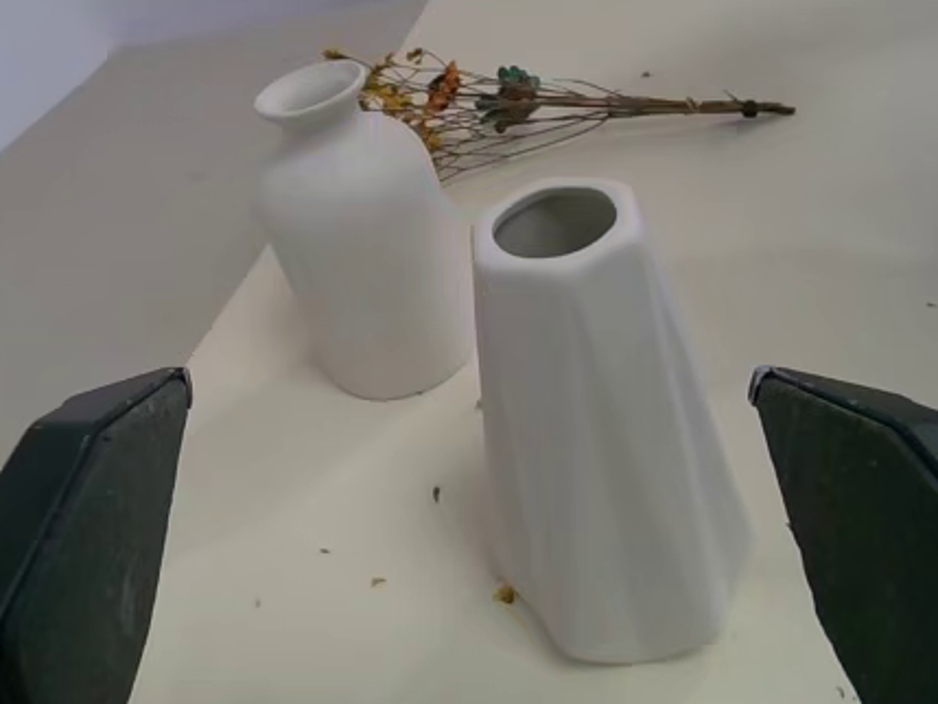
object width the cone vase at x=595, y=440 (inches): 2.5
the cone vase at x=595, y=440 z-depth (inches): 9.2
